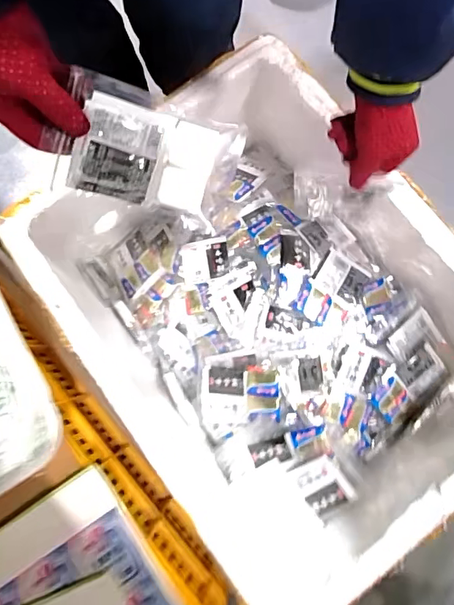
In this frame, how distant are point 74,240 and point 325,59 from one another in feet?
1.984

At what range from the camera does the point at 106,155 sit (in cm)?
39.8

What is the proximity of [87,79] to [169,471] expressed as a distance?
1.408 feet

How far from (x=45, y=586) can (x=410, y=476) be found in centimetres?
43.3

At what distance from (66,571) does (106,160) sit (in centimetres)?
41.9

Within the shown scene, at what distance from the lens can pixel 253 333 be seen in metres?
0.734

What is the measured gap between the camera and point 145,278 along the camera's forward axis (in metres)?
0.767

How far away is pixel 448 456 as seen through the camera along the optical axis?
586 mm

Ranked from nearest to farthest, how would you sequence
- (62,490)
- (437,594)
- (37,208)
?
1. (62,490)
2. (37,208)
3. (437,594)

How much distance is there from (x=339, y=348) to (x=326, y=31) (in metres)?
0.630

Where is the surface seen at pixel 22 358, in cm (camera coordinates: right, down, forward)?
(-20.6, 5.5, 50.4)

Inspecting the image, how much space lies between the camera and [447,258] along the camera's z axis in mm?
583

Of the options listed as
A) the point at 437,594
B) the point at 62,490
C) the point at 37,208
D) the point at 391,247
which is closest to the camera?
the point at 62,490

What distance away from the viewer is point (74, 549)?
1.759 feet

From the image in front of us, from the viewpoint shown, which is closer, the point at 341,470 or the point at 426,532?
the point at 426,532

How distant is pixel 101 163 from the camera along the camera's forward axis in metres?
0.399

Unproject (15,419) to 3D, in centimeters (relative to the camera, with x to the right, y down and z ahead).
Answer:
(-20.7, 11.3, 49.7)

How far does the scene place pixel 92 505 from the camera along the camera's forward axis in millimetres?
544

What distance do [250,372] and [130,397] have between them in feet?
0.634

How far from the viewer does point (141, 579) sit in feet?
1.727

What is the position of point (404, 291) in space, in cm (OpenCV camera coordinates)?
(27.7, -1.9, 75.0)

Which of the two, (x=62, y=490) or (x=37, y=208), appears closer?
(x=62, y=490)
